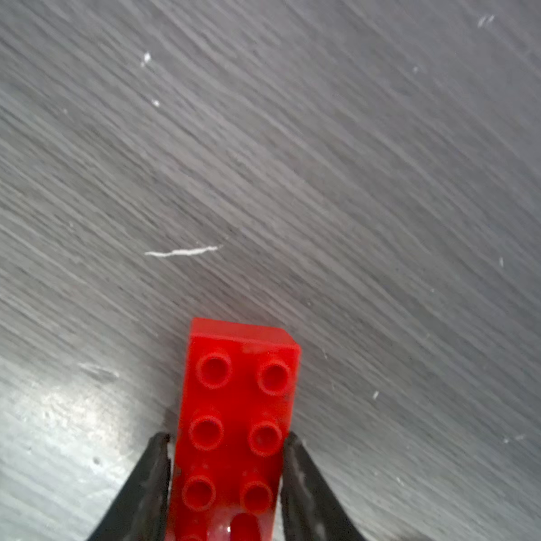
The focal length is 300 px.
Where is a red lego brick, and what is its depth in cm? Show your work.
Position in the image: (244, 359)
Edges: (178, 429), (283, 442)
Apparent span = sqrt((283 - 178)^2 + (442 - 429)^2) = 106 px
Actual span ≈ 2.9 cm
Distance from the camera = focal length * actual span / apparent span = 300 * 2.9 / 106 = 8.2 cm
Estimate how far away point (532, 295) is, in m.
0.110
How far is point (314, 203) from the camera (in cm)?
10.4
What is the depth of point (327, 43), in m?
0.101
